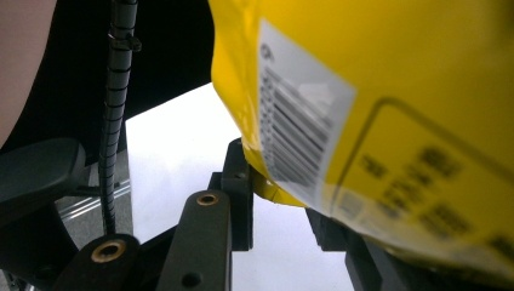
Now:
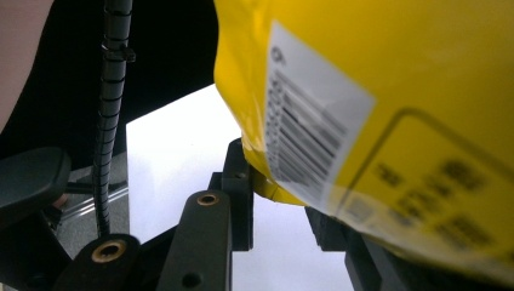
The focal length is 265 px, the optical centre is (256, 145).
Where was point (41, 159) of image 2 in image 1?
[55, 151]
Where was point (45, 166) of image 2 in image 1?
[59, 158]
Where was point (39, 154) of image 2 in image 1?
[52, 146]
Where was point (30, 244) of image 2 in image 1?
[43, 235]
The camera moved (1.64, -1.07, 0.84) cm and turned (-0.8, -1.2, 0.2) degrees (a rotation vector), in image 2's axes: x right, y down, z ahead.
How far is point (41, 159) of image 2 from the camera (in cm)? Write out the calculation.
Match in image 1: (55, 151)
Lens distortion: small
With the camera's turn undone = (55, 151) rotated by (0.8, 1.2, -0.2) degrees = (64, 148)
Disparity in x = 64 − 41 = 23 px
Pixels from centre = 64 − 256 = -192 px
Depth = (focal length × move right − pixels from centre × move ahead) ÷ disparity = (265 × 1.64 − (-192) × 0.84) ÷ 23 = (434.6 − (-161.28)) ÷ 23 = 595.88 ÷ 23 = 25.9 cm
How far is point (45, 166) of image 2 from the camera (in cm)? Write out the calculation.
Match in image 1: (59, 158)
Lens distortion: small
With the camera's turn undone = (59, 158) rotated by (0.8, 1.2, -0.2) degrees = (68, 155)
Disparity in x = 68 − 45 = 23 px
Pixels from centre = 68 − 256 = -188 px
Depth = (focal length × move right − pixels from centre × move ahead) ÷ disparity = (265 × 1.64 − (-188) × 0.84) ÷ 23 = (434.6 − (-157.92)) ÷ 23 = 592.52 ÷ 23 = 25.8 cm
